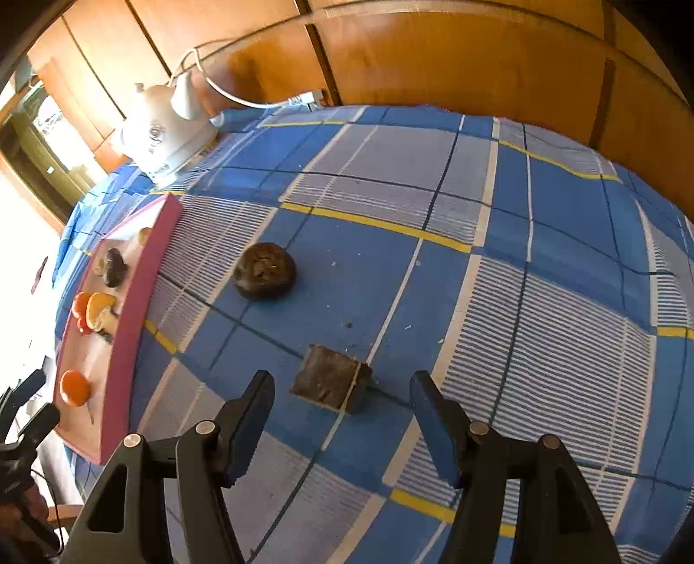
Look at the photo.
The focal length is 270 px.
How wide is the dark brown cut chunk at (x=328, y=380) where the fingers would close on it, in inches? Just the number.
1.3
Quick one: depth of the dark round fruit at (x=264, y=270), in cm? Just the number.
16.8
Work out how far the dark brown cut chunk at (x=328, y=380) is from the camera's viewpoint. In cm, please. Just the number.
11.5
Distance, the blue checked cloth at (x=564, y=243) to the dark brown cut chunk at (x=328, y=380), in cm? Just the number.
19.1
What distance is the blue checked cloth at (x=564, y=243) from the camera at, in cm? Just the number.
14.4
